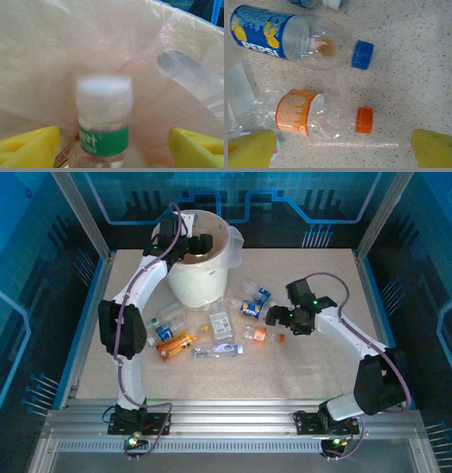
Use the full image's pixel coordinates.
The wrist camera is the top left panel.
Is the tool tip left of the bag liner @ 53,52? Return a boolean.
false
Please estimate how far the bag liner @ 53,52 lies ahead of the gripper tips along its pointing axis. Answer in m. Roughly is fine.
0.05
